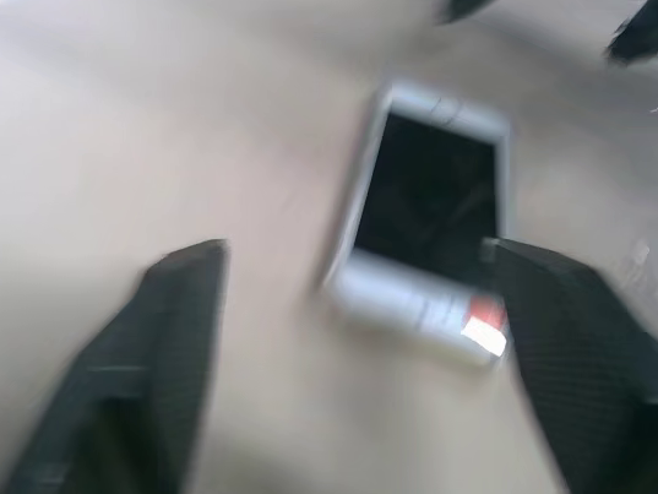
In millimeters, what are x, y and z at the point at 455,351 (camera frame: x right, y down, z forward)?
(34, 28, 134)

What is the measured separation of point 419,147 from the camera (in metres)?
0.187

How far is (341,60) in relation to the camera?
0.697ft

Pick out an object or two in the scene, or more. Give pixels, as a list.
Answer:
- small red-orange sticker [485, 316]

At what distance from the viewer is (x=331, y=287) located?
0.139 m

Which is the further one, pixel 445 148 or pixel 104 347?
pixel 445 148

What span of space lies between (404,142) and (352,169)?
0.029 meters

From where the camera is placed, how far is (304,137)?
177 millimetres

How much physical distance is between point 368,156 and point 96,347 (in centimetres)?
13.1

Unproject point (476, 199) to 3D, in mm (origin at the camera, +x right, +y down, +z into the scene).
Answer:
(52, -17, 175)

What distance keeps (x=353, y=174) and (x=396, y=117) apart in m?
0.042

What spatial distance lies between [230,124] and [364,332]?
0.297 feet

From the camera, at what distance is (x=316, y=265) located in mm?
143

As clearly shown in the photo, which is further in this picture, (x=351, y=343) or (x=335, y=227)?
(x=335, y=227)

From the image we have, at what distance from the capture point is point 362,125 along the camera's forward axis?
18.9 centimetres

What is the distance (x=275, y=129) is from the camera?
0.577ft

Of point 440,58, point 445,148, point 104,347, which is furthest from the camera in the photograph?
point 440,58

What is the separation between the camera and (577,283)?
7.5 centimetres
